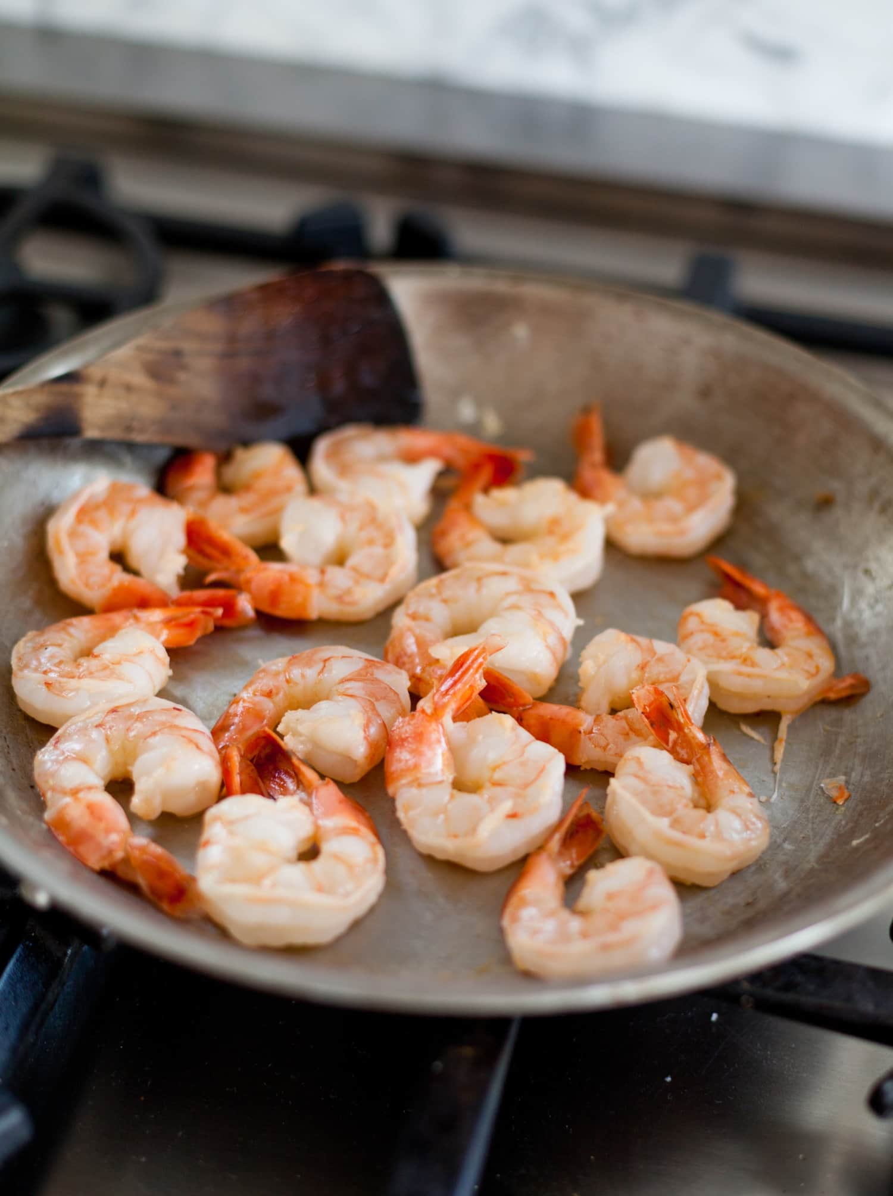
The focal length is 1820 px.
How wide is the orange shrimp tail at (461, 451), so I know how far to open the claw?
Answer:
0.5 inches
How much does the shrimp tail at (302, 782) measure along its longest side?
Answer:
1.8 inches
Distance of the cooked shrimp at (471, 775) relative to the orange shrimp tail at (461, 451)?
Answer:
7.0 inches
